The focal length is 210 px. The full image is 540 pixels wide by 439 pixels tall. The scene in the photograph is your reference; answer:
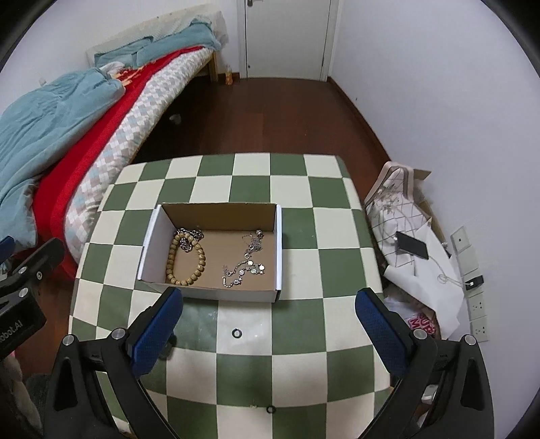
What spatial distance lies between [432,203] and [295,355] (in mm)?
857

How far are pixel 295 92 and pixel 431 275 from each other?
5.680 feet

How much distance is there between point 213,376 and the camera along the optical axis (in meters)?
0.220

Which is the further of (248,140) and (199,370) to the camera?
(248,140)

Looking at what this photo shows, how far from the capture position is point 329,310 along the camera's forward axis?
0.271m

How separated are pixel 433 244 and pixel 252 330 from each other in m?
0.712

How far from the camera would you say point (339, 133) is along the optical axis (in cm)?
121.7

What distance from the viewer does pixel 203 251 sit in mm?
306

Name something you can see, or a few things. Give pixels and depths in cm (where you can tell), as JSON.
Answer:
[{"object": "shallow cardboard box", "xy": [277, 243]}, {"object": "silver chain", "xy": [186, 245]}, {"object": "wooden bead bracelet", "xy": [170, 262]}, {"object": "black phone", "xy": [412, 250], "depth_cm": 57.0}, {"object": "green-and-white checkered table", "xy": [290, 341], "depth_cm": 24.9}, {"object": "silver coin necklace", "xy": [245, 267]}]

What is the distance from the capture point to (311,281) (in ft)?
0.961

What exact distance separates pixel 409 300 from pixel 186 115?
1.716 m

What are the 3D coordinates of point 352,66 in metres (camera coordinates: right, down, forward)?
(0.675, -1.315, 1.191)

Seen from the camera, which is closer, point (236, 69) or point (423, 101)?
point (423, 101)

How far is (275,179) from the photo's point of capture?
39.1cm

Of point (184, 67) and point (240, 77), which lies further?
point (240, 77)

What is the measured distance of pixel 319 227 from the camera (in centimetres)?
33.9

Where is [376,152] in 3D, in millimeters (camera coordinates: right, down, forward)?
(686, -490, 1127)

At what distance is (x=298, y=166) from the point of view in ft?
1.351
